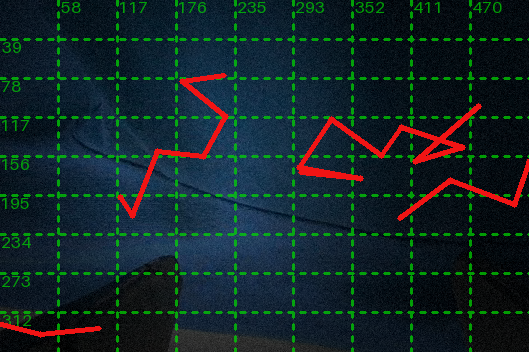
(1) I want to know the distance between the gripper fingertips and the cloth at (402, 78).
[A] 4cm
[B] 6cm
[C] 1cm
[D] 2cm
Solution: [B] 6cm
